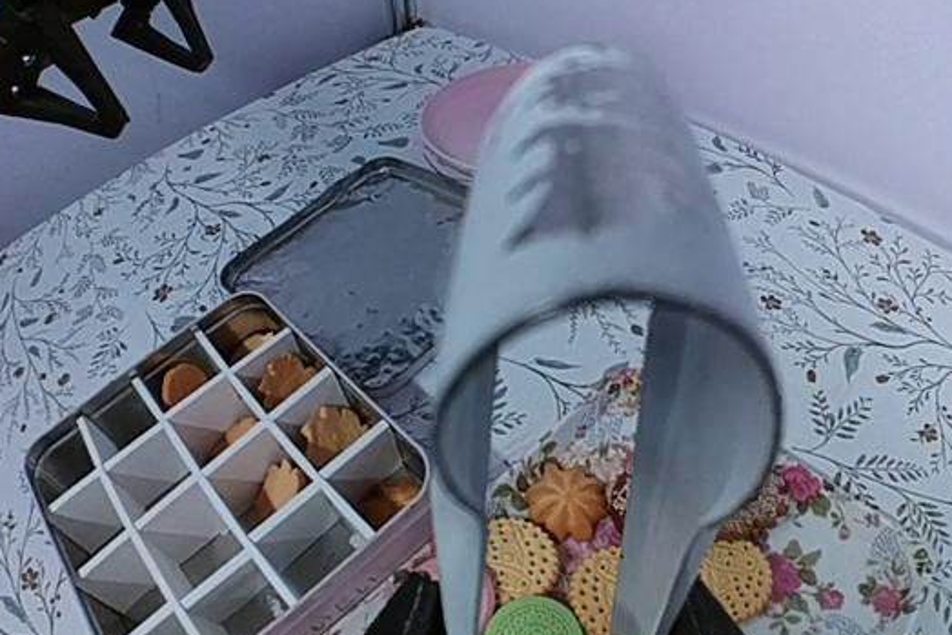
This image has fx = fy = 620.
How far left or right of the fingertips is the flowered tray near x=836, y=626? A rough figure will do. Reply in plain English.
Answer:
Roughly 142 millimeters to the right.
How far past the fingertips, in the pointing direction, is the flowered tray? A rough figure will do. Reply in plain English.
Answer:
About 86 millimeters along the axis.
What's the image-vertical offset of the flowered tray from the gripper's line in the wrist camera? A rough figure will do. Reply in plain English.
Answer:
Moving 169 millimeters down aligns it.
